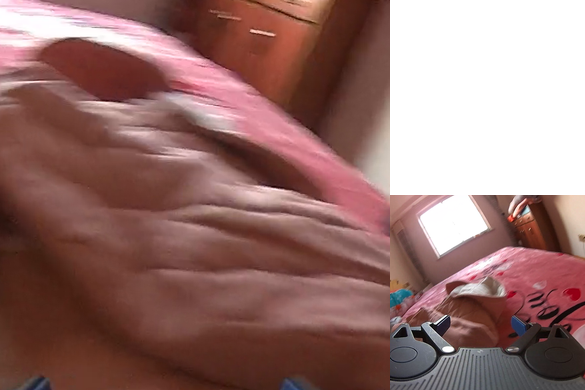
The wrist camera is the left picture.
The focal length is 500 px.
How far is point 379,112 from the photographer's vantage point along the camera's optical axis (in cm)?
172.0

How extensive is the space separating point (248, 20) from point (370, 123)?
24.71 inches

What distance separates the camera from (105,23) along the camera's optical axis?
1261 millimetres

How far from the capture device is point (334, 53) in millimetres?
1771

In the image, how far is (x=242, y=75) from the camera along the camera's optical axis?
193.2 cm

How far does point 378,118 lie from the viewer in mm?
1723

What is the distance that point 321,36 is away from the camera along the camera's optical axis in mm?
1699

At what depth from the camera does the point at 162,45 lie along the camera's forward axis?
1173 millimetres

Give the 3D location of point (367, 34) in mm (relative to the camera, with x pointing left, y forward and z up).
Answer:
(-658, 1769, 631)

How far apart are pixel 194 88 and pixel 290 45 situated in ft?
3.31

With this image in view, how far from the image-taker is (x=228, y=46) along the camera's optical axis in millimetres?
2020

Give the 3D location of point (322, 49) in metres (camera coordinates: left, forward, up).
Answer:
(-0.464, 1.738, 0.541)

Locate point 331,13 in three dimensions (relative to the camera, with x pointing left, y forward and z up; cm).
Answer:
(-48.8, 166.5, 66.4)

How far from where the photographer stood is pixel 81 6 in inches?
88.80
